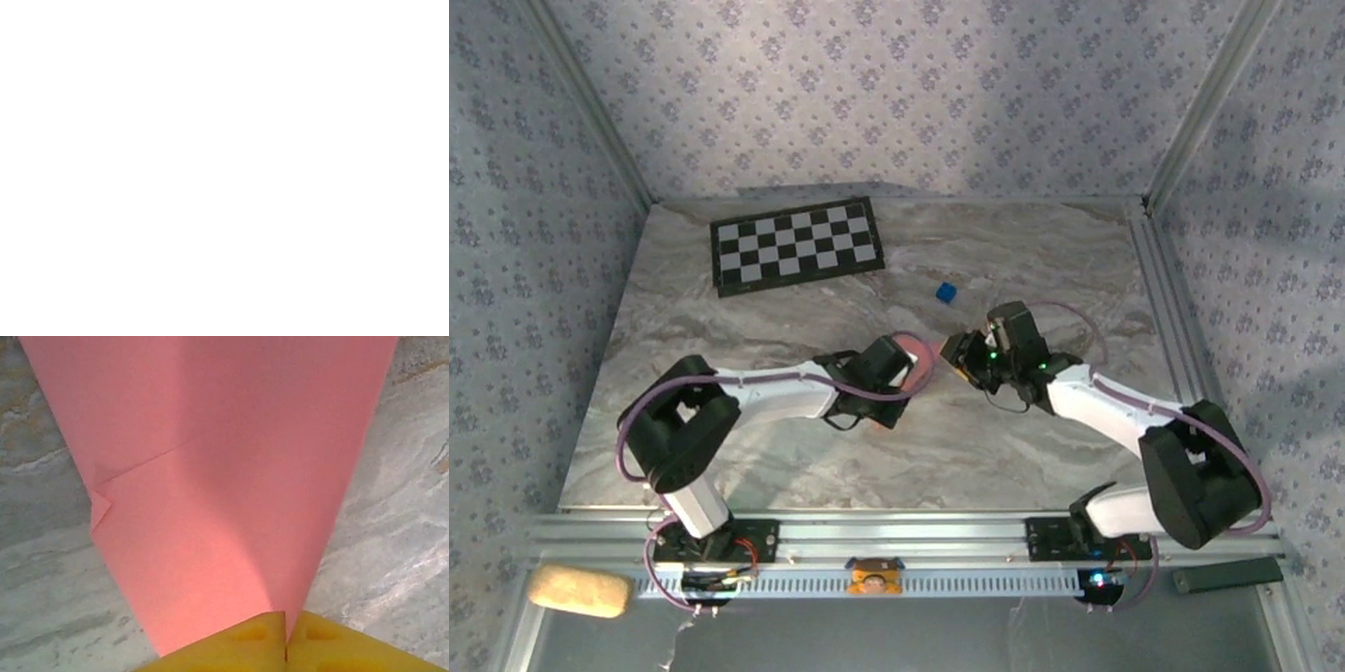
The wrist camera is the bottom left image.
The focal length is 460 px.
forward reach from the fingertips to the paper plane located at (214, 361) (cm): 2.7
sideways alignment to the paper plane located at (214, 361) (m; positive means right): -0.015
